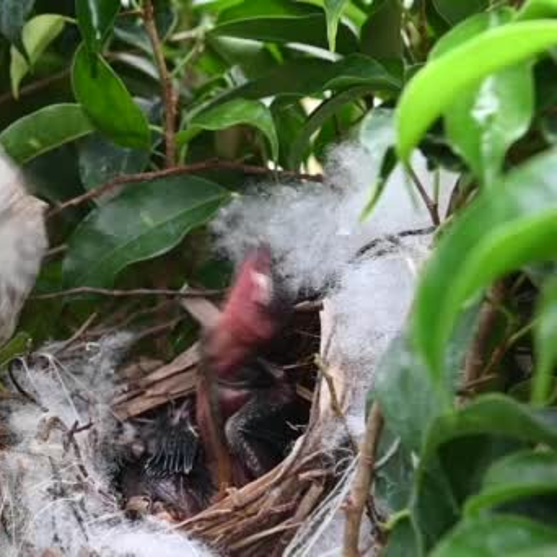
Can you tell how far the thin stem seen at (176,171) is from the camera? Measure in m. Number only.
0.83
